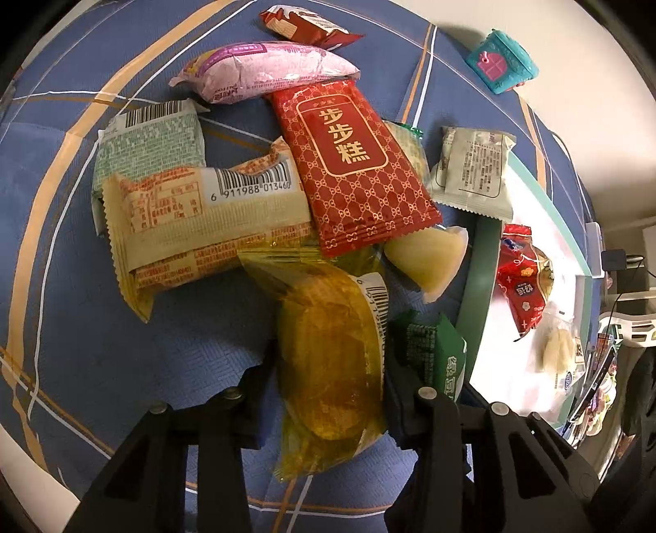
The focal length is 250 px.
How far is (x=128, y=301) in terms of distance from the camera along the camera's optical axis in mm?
75

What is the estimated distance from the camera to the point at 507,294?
14.9cm

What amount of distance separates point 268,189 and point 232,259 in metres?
0.030

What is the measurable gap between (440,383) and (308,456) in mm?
68

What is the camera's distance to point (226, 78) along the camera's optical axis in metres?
0.087

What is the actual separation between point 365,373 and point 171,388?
0.100 meters

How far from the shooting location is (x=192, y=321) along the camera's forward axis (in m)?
0.112

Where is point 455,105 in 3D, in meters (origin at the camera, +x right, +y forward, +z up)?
(0.128, 0.181, 0.175)

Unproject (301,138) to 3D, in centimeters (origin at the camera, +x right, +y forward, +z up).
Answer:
(-1.3, 11.3, 7.3)

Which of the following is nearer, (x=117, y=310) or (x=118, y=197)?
(x=118, y=197)

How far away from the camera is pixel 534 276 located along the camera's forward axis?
0.137 meters

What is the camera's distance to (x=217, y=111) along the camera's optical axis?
12.0cm

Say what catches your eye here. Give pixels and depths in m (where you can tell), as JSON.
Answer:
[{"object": "clear yellow packet", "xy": [331, 369]}, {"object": "pink packet", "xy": [266, 74], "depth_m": 0.099}, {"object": "beige barcode packet", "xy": [205, 221], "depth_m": 0.079}, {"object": "red cake packet", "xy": [353, 163], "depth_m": 0.110}]

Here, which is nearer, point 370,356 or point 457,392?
point 370,356

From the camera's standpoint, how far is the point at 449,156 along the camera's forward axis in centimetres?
14.8

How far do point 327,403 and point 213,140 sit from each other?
148 millimetres

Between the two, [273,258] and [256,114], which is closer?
[273,258]

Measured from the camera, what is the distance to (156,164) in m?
0.089
